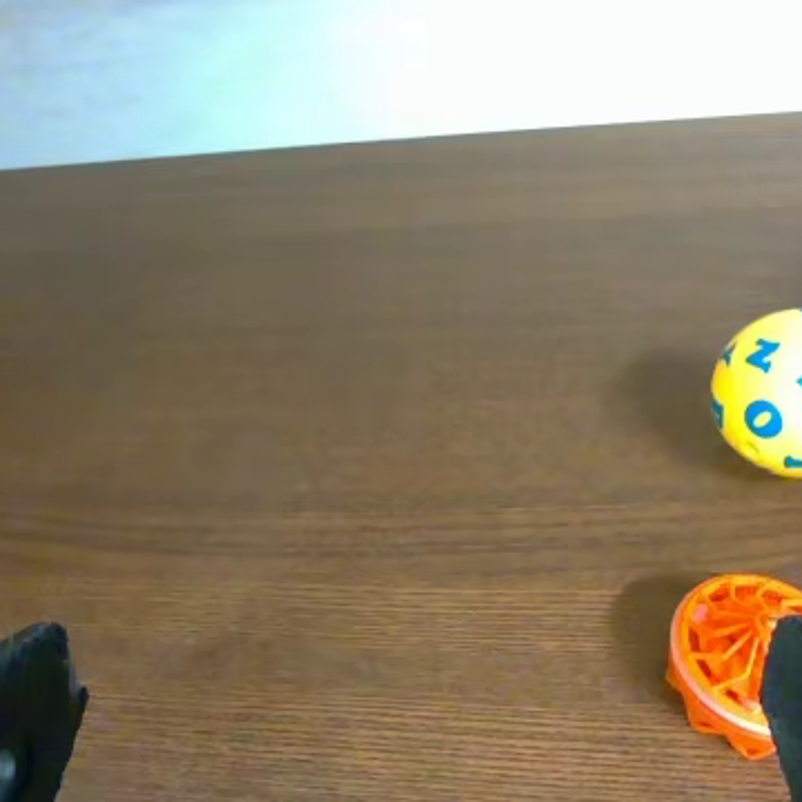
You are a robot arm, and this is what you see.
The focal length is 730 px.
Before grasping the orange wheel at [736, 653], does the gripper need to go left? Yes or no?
No
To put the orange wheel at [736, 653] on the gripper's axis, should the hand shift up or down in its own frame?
Down
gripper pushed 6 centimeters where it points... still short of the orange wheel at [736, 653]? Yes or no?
Yes
